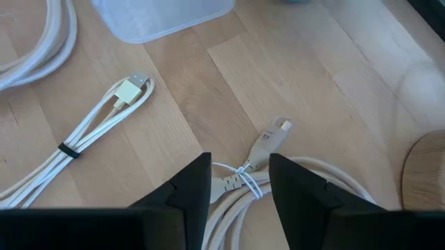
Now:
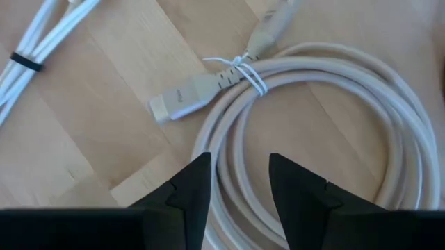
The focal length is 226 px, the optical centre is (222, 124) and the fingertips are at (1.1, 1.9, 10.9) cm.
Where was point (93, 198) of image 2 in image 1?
out of view
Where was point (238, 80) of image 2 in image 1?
[240, 185]
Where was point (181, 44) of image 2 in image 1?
[196, 147]
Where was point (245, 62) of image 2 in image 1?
[247, 171]
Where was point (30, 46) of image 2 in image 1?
[76, 139]
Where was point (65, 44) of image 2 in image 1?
[103, 139]
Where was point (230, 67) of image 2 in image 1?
[235, 175]
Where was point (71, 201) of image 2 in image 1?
out of view
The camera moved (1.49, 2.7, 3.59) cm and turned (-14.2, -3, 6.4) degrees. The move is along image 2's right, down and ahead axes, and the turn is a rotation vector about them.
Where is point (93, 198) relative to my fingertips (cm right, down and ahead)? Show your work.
Match in image 1: out of view, so can't triangulate
Estimated depth ~ 13.6 cm
Right of the camera = (x - centre x) * depth / focal length = (93 - 222) * 13.6 / 226 = -7.8 cm
Down from the camera = (y - centre y) * depth / focal length = (198 - 124) * 13.6 / 226 = 4.5 cm
Offset = (right, down, depth) - fingertips = (-7.8, 4.5, 13.6) - (1.1, 1.9, 10.9) = (-8.9, 2.6, 2.7) cm
Between the fingers? no
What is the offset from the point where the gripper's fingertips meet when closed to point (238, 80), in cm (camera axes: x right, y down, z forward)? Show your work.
Match in image 1: (240, 185)
Lens distortion: small
With the camera's turn undone = (240, 185) rotated by (14.2, 3, -6.4) degrees = (255, 125)
Disparity in y = 125 - 80 = 45 px
Pixels from centre = 125 - 124 = 1 px
Depth = (focal length * move down - pixels from centre * move ahead) / disparity = (226 * 2.7 - 1 * 3.59) / 45 = (610.2 - 3.59) / 45 = 606.61 / 45 = 13.5 cm
Right of the camera = (x - centre x) * depth / focal length = (238 - 222) * 13.5 / 226 = 1.0 cm
Down from the camera = (y - centre y) * depth / focal length = (80 - 124) * 13.5 / 226 = -2.6 cm
Offset = (right, down, depth) - fingertips = (1.0, -2.6, 13.5) - (1.1, 1.9, 10.9) = (-0.1, -4.5, 2.6) cm
Between the fingers? no
